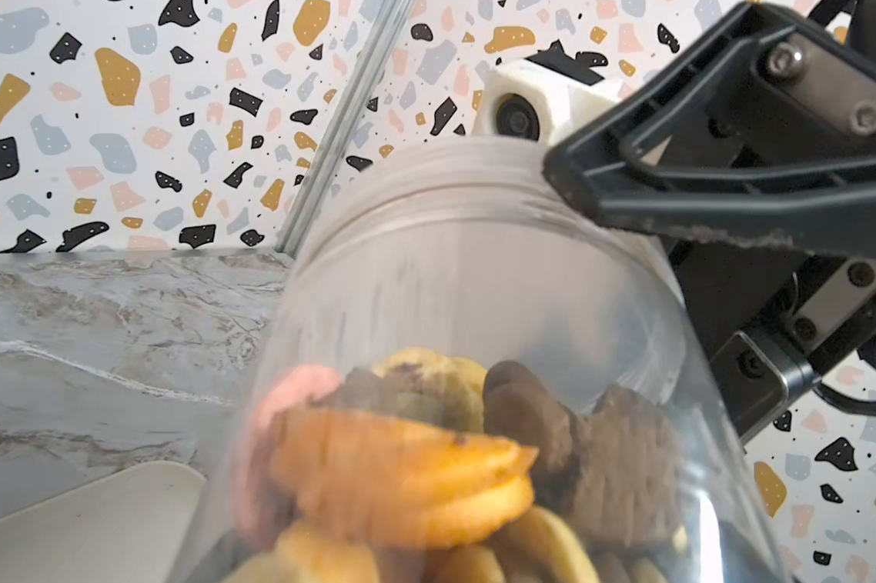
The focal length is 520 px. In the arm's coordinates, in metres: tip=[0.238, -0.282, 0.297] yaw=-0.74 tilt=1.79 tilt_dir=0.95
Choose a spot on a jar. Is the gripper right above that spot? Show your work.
Jar: at (466, 528)
Where the gripper would land: (486, 550)
Error right in the image: about -0.018 m
Error up in the image: about -0.034 m (measured parallel to the ground, though from here the point appears above the landing spot)
Image right, in the arm's axes = (cos(yaw), sin(yaw)) = (cos(-0.74), sin(-0.74)) = (0.738, -0.674)
Image up, in the arm's axes = (-sin(yaw), cos(yaw)) = (0.674, 0.738)
Move = error right * image right + error up * image up = -0.018 * (0.738, -0.674) + (-0.034) * (0.674, 0.738) = (-0.036, -0.013) m
New position = tip + move = (0.238, -0.282) + (-0.036, -0.013) = (0.202, -0.295) m
Distance to move = sqrt((-0.036)^2 + (-0.013)^2) = 0.038 m
Lined up (within 0.02 m)? 0.038 >= 0.02, so no
